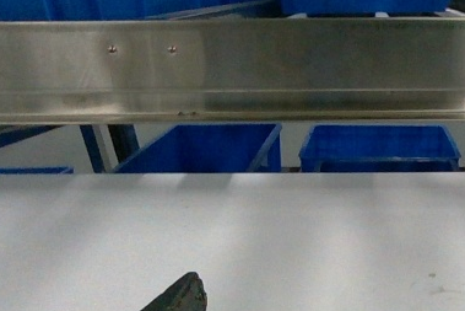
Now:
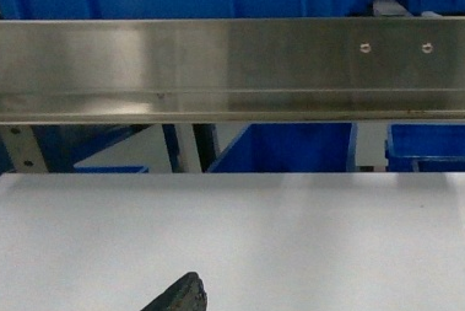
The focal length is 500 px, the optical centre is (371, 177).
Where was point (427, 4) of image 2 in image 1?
[299, 5]
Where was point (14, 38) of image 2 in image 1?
out of view
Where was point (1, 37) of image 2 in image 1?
out of view
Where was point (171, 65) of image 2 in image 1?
out of view
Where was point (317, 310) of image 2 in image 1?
[13, 306]
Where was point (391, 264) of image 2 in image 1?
[119, 262]
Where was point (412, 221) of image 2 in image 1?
[169, 220]
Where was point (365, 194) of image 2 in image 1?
[142, 193]
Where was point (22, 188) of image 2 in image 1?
out of view
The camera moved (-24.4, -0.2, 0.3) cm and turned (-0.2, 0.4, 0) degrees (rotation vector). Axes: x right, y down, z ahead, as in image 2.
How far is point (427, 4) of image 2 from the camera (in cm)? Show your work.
Same point in image 1: (299, 5)
Lens distortion: small
Corrected for the turn = (299, 5) rotated by (0.2, -0.4, 0) degrees = (295, 3)
Parallax in x = 295 − 427 = -132 px
Pixels from centre = 295 − 371 = -76 px
Depth = (focal length × move right − pixels from centre × move ahead) ÷ parallax = (500 × (-24.4) − (-76) × 0.3) ÷ (-132) = (-12200 − (-22.8)) ÷ (-132) = -12177.2 ÷ (-132) = 92.3 cm
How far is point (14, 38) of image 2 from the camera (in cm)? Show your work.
Same point in image 1: out of view, so can't triangulate
Depth ≈ 45.2 cm
